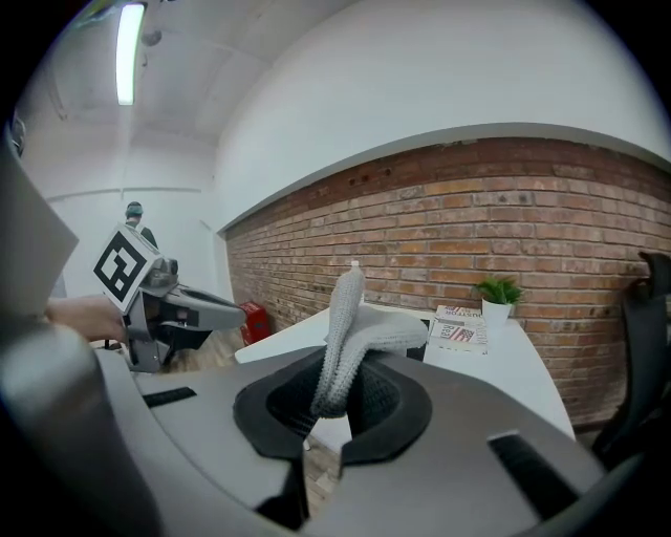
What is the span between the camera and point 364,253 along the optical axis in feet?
2.56

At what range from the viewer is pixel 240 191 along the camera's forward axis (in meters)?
1.33

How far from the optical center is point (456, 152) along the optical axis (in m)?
0.46

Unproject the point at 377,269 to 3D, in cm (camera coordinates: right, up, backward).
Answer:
(19.6, -0.8, -74.5)

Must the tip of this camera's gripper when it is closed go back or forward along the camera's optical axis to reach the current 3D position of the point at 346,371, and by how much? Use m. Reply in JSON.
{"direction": "back", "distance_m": 0.035}

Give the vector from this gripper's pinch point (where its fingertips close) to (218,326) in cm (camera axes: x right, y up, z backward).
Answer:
(-13.9, -2.0, -5.6)

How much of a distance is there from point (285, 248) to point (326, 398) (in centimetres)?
119.5

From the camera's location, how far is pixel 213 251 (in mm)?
2161

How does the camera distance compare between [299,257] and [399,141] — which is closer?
[399,141]

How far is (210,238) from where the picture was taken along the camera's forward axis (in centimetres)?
212.6

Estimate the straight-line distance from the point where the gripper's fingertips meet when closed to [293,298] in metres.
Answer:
1.17

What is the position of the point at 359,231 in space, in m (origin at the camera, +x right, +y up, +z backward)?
(0.111, 0.182, -0.782)

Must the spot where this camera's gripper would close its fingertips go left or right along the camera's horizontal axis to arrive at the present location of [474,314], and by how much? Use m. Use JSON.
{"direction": "right", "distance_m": 0.508}

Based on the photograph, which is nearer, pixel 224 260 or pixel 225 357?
pixel 225 357

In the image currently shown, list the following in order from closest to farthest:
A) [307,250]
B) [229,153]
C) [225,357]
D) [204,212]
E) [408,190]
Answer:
[408,190] < [307,250] < [225,357] < [229,153] < [204,212]

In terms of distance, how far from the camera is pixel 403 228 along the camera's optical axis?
2.126ft

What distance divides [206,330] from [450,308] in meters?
0.73

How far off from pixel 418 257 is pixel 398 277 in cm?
12.6

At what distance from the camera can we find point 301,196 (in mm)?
1011

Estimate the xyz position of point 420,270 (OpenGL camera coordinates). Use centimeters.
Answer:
(35.3, -1.2, -62.2)

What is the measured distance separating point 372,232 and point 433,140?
1.528ft

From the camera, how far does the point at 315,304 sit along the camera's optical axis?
3.456ft

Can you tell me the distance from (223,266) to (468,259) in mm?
2948

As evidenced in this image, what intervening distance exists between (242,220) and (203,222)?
1087 mm

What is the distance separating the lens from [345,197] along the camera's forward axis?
0.81 metres

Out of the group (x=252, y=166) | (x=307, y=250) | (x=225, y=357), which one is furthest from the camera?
(x=225, y=357)
